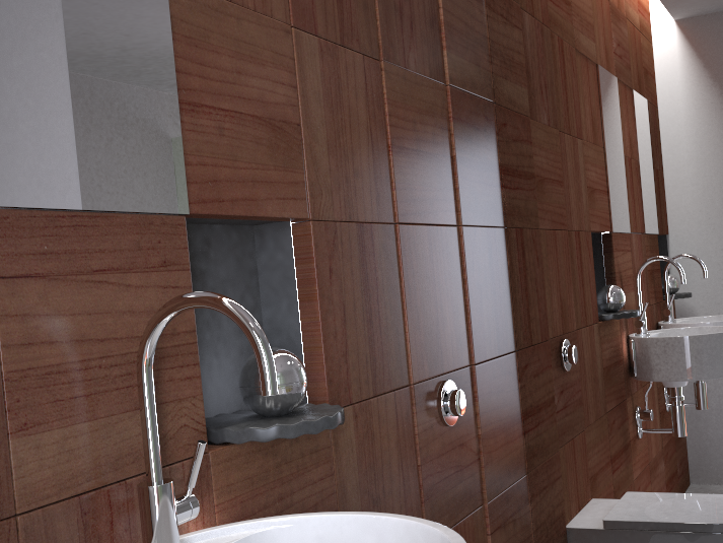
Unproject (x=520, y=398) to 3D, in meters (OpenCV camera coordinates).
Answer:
(0.41, 0.33, 2.29)

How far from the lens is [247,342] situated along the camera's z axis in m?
1.50

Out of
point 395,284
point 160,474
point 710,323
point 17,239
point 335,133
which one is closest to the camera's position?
point 17,239

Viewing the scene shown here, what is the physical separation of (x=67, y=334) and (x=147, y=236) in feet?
0.60

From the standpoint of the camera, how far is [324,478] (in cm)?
145

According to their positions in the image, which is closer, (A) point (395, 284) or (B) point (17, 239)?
(B) point (17, 239)

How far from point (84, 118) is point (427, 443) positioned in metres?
1.01

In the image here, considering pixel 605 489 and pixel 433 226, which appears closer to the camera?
pixel 433 226

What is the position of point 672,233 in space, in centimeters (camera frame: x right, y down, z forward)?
(73, -9, 210)

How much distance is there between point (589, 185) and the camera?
219cm

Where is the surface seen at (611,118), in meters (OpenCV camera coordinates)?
(0.60, -0.37, 2.16)

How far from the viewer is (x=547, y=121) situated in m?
2.24

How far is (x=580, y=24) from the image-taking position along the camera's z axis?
7.19ft

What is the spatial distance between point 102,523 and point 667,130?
5.25 feet

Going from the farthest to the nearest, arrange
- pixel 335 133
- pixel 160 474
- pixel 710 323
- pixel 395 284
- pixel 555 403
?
pixel 555 403, pixel 710 323, pixel 395 284, pixel 335 133, pixel 160 474

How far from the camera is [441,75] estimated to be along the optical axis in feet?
6.65

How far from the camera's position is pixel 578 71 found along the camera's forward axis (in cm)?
220

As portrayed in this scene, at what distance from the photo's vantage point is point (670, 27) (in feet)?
6.86

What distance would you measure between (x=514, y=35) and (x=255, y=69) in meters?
1.08

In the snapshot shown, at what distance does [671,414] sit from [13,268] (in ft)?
5.37

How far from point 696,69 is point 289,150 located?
3.65ft

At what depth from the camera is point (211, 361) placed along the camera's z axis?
141cm

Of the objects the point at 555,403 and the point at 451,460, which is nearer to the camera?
the point at 451,460
